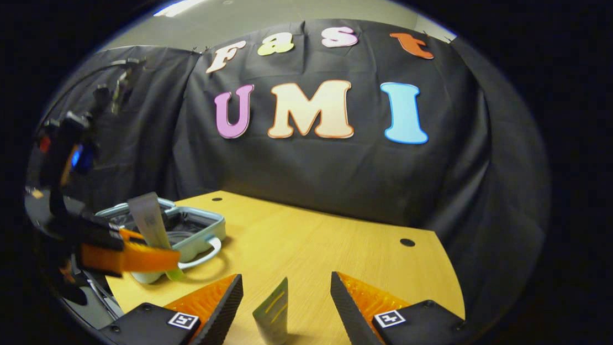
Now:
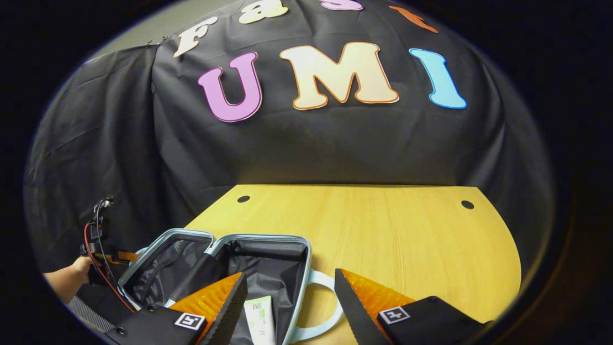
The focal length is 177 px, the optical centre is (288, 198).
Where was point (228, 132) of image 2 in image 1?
[223, 146]
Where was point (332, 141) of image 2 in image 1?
[290, 166]
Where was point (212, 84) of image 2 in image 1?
[222, 104]
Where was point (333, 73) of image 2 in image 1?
[303, 109]
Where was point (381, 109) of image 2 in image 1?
[334, 143]
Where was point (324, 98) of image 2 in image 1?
[291, 130]
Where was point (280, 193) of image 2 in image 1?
[242, 200]
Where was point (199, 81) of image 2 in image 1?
[215, 100]
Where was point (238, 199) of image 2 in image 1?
[213, 198]
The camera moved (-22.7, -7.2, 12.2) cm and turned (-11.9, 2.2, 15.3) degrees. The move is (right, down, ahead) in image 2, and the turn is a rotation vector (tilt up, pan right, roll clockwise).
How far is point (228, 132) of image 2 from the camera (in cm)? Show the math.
Same point in image 1: (223, 146)
Lens distortion: too large to triangulate
Estimated depth ≈ 62.1 cm
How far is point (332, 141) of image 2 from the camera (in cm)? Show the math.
Same point in image 1: (290, 166)
Lens distortion: too large to triangulate
Estimated depth ≈ 55.3 cm
